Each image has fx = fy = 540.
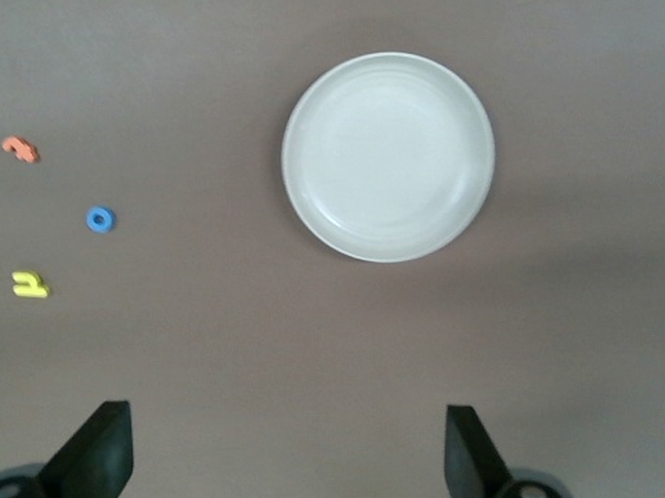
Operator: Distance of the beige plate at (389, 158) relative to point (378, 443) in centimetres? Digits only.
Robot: 32.2
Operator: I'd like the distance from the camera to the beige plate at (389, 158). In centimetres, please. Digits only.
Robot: 52.1
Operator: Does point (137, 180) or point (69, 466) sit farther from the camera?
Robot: point (137, 180)
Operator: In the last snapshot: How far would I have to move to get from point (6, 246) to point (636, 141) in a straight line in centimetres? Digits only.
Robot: 64.8
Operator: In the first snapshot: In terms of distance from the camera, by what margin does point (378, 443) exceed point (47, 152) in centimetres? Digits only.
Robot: 9.2
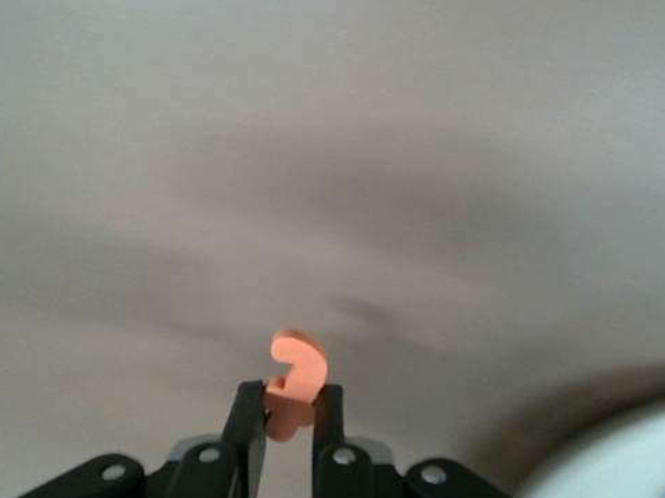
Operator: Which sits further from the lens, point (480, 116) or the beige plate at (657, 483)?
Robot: beige plate at (657, 483)
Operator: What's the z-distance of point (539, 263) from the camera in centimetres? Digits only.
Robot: 21.7
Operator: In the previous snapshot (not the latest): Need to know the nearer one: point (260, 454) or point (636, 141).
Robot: point (636, 141)
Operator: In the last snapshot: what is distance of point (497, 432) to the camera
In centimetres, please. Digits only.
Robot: 24.2
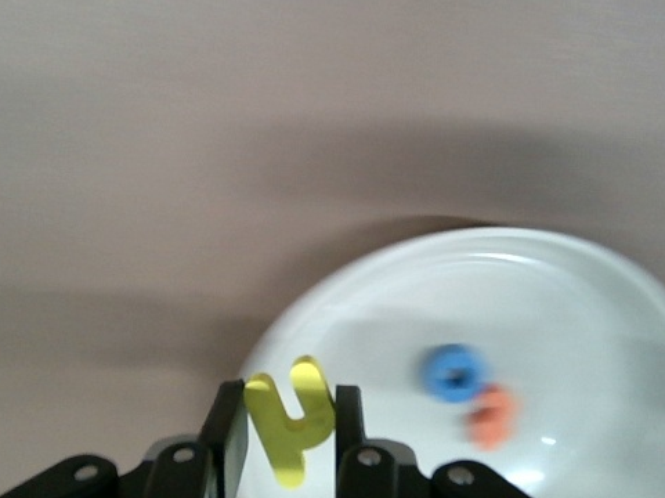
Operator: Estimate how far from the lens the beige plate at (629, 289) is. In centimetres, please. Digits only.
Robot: 22.0
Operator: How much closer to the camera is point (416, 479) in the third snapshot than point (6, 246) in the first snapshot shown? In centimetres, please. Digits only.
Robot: 43.0
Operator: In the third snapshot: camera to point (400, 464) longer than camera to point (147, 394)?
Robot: No.
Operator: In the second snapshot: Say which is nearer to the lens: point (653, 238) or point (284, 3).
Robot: point (284, 3)
